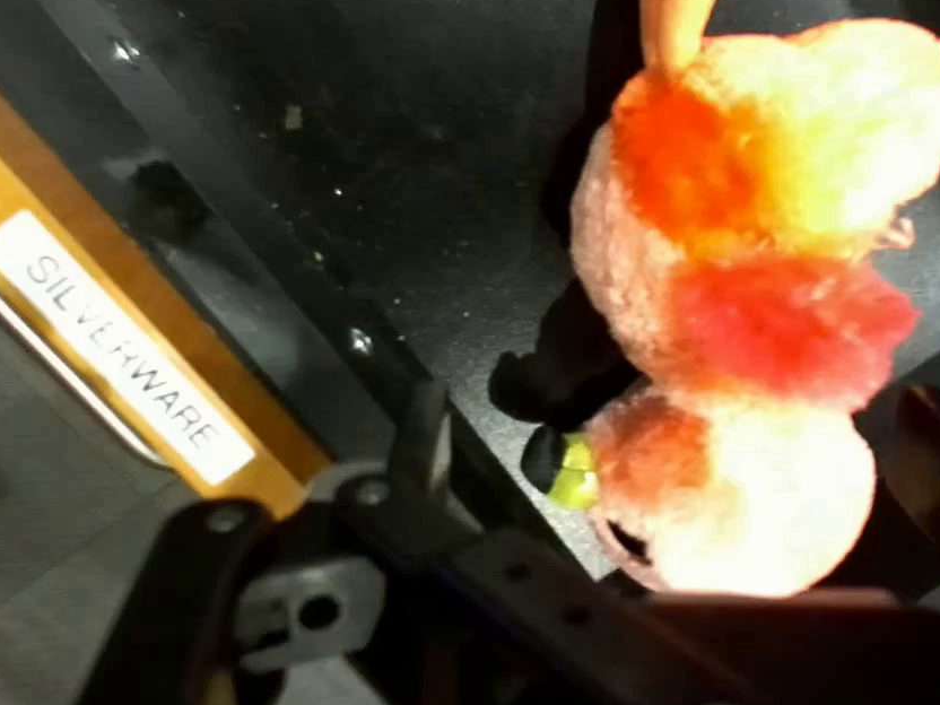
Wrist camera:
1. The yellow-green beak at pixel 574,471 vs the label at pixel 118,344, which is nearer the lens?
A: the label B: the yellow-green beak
A
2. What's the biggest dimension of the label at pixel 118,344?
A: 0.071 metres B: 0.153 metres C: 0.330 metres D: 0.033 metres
A
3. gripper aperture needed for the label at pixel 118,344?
0.013 metres
